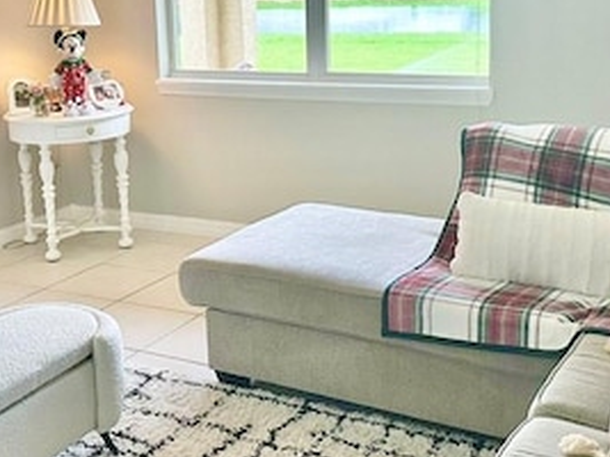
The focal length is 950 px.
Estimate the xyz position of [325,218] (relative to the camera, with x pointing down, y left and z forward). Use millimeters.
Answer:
(-39, -65, 3328)

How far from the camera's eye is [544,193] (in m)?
2.86

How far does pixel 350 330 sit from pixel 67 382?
83cm

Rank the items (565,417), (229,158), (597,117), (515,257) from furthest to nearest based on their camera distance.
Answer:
(229,158), (597,117), (515,257), (565,417)

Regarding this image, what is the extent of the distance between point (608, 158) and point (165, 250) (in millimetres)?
2393

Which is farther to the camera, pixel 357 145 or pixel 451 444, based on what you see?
pixel 357 145

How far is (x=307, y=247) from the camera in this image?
9.89 ft

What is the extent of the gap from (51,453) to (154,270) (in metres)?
1.96

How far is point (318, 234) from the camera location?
3.15 meters

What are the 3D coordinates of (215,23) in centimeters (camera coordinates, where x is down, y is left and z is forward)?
(-102, 44, 462)

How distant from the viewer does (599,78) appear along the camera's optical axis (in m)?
3.84

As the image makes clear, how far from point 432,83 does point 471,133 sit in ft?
3.71

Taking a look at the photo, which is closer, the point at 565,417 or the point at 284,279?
the point at 565,417

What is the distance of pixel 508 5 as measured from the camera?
154 inches

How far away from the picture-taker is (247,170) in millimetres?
4641

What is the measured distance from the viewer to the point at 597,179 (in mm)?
2815

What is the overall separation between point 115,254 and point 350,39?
152cm

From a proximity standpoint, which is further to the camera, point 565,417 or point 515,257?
point 515,257

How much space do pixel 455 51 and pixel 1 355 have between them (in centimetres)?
250

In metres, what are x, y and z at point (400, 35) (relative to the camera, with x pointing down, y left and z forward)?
(-0.85, -0.42, 4.20)

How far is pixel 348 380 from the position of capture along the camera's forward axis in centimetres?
290

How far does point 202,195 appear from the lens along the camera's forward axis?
4802mm

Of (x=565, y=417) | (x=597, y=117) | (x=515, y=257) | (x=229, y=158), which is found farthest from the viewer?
(x=229, y=158)
